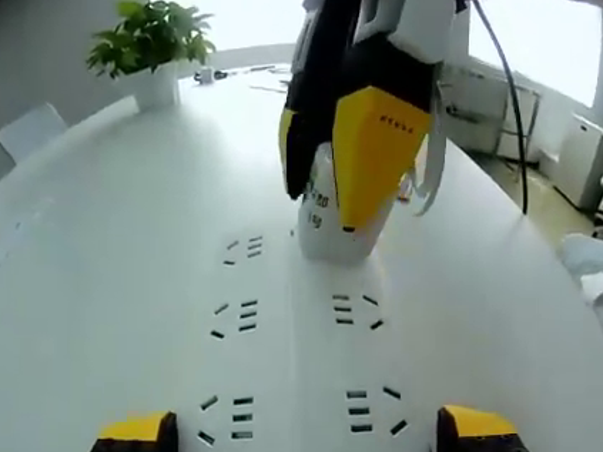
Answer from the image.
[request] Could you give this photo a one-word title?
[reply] Robotics
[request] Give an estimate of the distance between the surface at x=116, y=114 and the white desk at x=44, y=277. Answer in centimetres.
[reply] 87.0
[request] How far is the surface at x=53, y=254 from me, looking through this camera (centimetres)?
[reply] 22.3
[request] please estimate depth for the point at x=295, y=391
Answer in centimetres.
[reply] 9.6
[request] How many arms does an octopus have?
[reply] An octopus has eight arms.
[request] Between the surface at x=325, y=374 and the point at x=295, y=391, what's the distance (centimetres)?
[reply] 1.3
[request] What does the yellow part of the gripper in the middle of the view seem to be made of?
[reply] It seems to be made of hard plastic.
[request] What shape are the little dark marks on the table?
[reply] Short, narrow rectangles
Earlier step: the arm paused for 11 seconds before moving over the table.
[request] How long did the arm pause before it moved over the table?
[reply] 11 seconds
